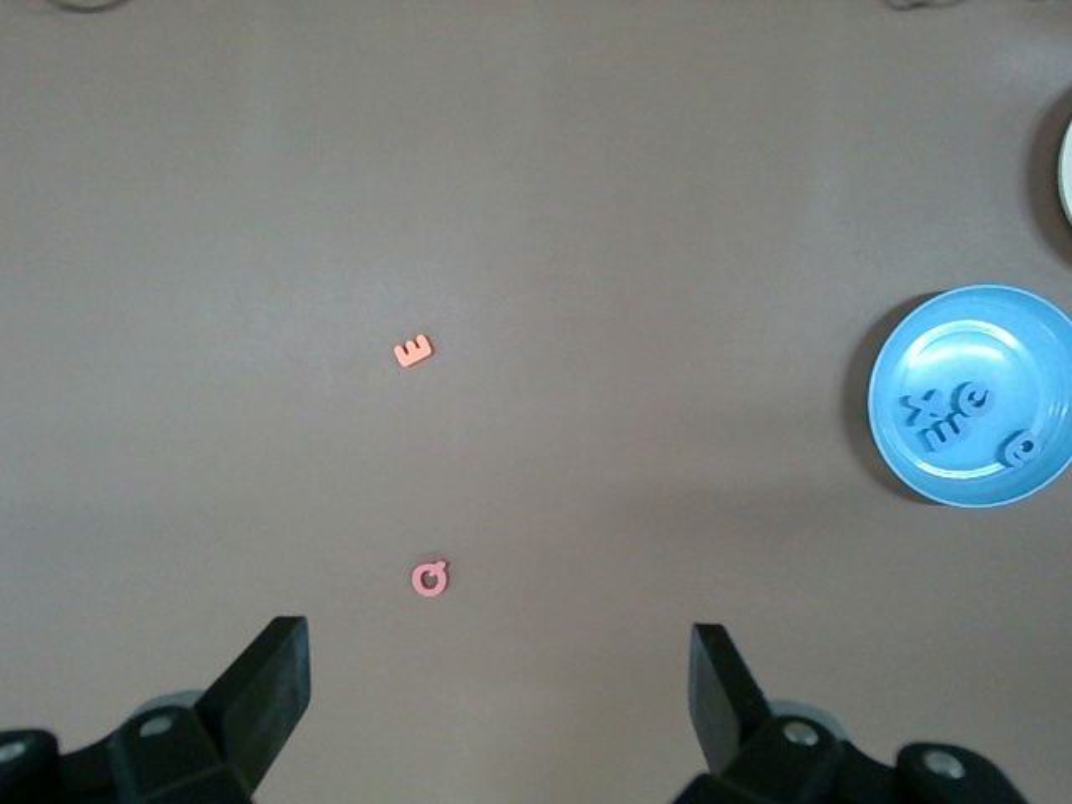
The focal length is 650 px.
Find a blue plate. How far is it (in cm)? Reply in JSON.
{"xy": [968, 397], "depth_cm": 58.4}
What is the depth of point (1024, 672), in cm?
61.0
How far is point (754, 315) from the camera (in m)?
0.59
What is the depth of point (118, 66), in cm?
59.8
